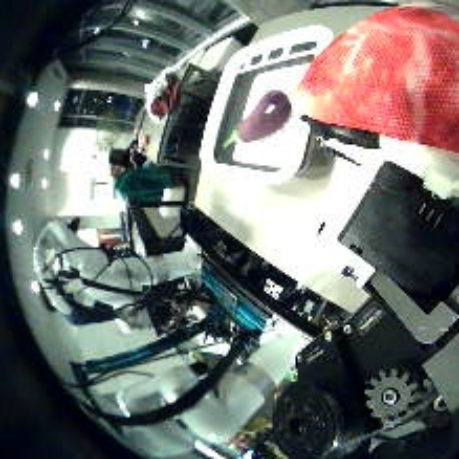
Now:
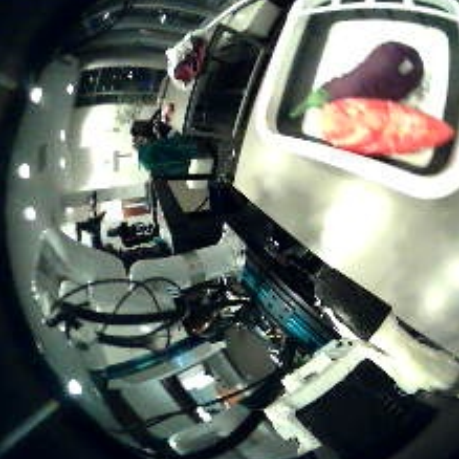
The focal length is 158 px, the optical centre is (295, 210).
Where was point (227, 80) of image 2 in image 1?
[198, 114]
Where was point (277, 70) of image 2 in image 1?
[213, 118]
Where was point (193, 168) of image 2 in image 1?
[167, 196]
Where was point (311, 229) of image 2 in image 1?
[245, 230]
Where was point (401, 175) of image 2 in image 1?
[262, 172]
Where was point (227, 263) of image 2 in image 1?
[188, 265]
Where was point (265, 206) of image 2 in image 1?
[213, 215]
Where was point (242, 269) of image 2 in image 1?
[200, 271]
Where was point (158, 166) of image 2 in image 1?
[134, 194]
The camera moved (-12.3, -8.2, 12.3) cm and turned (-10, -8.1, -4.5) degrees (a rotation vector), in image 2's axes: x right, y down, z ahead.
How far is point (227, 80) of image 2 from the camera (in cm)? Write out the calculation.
Same point in image 1: (198, 114)
Lens distortion: too large to triangulate
Depth by eye ≈ 160.5 cm
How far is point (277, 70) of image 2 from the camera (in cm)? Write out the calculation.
Same point in image 1: (213, 118)
Lens distortion: too large to triangulate
Depth by eye ≈ 22.5 cm
